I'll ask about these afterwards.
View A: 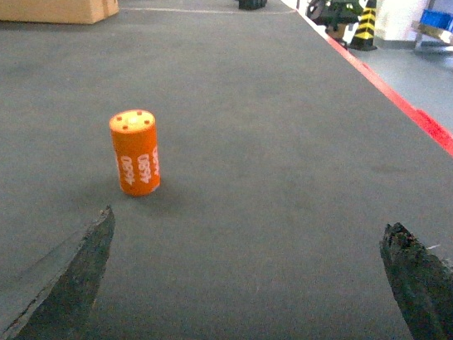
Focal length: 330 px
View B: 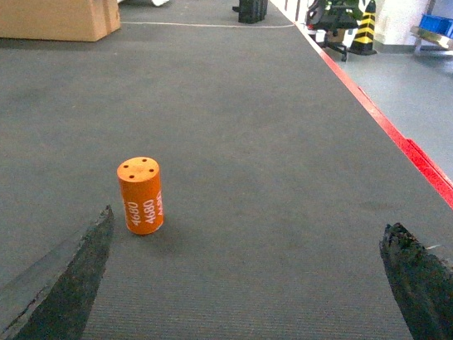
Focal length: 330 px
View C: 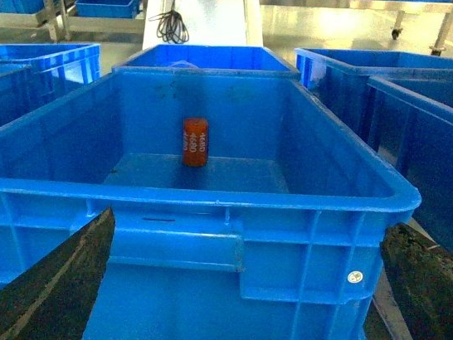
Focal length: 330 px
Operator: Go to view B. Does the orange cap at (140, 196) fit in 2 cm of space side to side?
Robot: no
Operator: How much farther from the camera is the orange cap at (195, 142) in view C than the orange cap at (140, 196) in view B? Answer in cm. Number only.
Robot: 22.0
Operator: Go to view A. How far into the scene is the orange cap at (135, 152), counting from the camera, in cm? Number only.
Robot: 32.8
